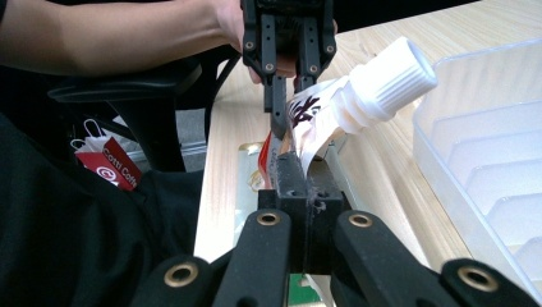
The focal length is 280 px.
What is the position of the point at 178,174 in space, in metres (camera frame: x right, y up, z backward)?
(-0.121, -0.028, -0.365)

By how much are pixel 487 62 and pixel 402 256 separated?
0.243m

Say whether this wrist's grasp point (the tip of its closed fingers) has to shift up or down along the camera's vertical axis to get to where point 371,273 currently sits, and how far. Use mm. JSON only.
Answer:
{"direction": "down", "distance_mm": 17}

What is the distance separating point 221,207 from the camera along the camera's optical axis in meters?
0.276

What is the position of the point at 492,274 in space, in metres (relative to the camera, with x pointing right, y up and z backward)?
(0.043, -0.024, -0.054)

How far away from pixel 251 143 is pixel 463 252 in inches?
8.79

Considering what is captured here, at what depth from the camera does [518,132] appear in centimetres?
21.5

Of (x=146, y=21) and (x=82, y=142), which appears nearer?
(x=146, y=21)

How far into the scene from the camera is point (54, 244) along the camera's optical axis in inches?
9.13

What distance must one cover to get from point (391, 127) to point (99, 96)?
0.393 metres

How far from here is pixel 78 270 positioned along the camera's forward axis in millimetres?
237

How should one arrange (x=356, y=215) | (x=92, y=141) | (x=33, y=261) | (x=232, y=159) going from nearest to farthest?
(x=356, y=215) < (x=33, y=261) < (x=232, y=159) < (x=92, y=141)

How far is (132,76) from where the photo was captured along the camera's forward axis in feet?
1.227

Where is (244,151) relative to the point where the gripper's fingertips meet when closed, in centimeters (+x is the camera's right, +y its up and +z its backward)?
(-3.9, 0.9, -20.8)

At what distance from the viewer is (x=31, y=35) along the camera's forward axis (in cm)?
32.6

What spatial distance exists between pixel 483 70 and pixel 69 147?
53.66 inches

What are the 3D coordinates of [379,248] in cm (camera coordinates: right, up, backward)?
(2.4, -2.1, -6.0)

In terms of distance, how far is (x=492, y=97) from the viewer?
24.4 centimetres

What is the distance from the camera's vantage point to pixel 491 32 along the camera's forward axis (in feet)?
1.367

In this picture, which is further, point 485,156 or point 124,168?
point 124,168

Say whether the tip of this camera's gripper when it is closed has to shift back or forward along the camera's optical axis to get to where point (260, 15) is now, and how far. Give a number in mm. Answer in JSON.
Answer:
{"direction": "forward", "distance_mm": 103}

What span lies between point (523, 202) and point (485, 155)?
1.80 inches

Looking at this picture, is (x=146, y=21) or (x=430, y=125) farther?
(x=146, y=21)

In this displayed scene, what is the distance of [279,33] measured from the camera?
0.223 metres

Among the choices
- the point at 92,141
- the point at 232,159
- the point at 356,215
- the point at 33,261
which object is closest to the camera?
the point at 356,215

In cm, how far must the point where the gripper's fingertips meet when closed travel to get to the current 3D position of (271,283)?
6.4

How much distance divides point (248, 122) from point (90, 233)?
213 mm
